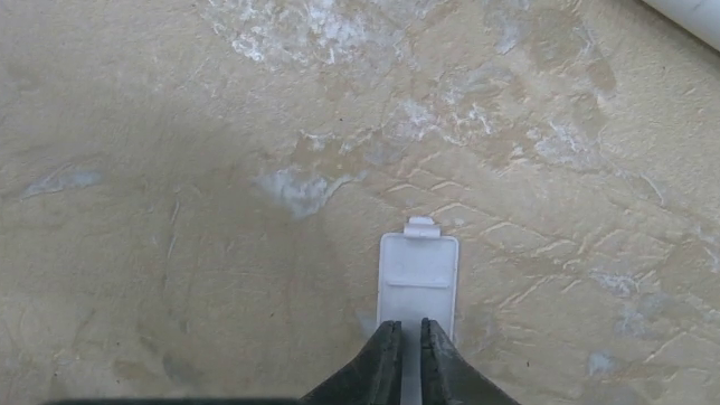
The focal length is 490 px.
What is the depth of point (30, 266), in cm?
14.8
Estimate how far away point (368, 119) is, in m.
0.146
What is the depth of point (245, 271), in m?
0.150
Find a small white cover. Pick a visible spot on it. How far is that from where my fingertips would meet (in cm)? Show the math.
Where the fingertips would meet: at (408, 334), depth: about 14.8 cm
Small white cover: at (417, 252), depth: about 15.1 cm
Ahead = object depth - fingertip depth = 15.1 - 14.8 = 0.3 cm
Right of the fingertips: about 0.3 cm
Down from the fingertips: about -2.5 cm
Distance = sqrt(ahead^2 + right^2 + down^2) = sqrt(0.3^2 + 0.3^2 + (-2.5)^2) = 2.5 cm
